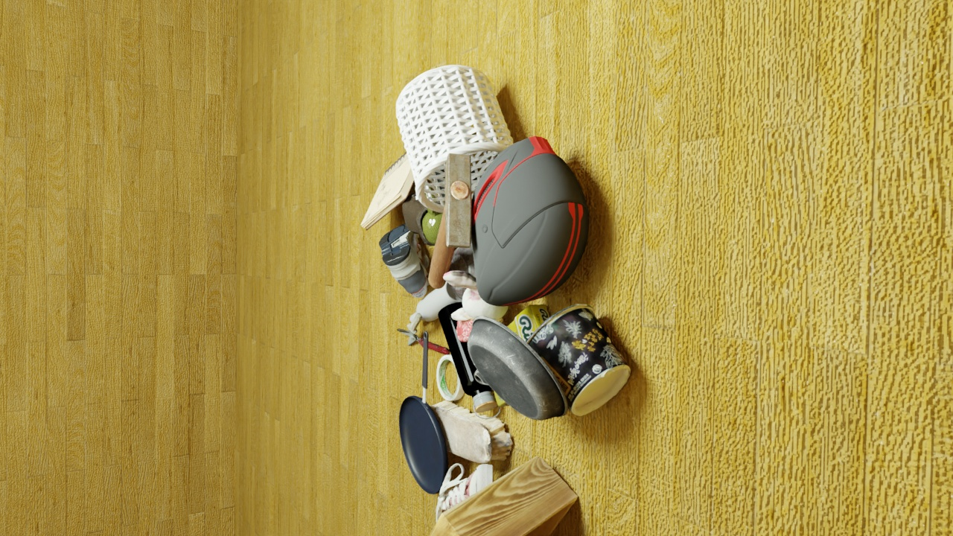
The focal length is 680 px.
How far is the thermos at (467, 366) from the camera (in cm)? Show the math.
Edge pixels: (446, 306), (485, 411)
Actual span across the line of sight: about 21.2 cm
Span in pixels = sqrt((485 - 446)^2 + (411 - 306)^2) = 112 px
Depth = focal length * actual span / span in pixels = 680 * 21.2 / 112 = 128.7 cm
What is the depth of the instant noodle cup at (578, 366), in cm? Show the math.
Edge pixels: (550, 316), (606, 403)
Actual span across the line of sight: about 15.0 cm
Span in pixels = sqrt((606 - 550)^2 + (403 - 316)^2) = 103 px
Depth = focal length * actual span / span in pixels = 680 * 15.0 / 103 = 99.0 cm
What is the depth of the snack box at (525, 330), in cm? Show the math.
Edge pixels: (545, 304), (496, 403)
Actual span across the line of sight: about 19.0 cm
Span in pixels = sqrt((545 - 496)^2 + (403 - 304)^2) = 110 px
Depth = focal length * actual span / span in pixels = 680 * 19.0 / 110 = 117.5 cm
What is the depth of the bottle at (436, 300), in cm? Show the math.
Edge pixels: (423, 320), (463, 289)
Actual span across the line of sight: about 10.5 cm
Span in pixels = sqrt((463 - 423)^2 + (320 - 289)^2) = 51 px
Depth = focal length * actual span / span in pixels = 680 * 10.5 / 51 = 140.0 cm
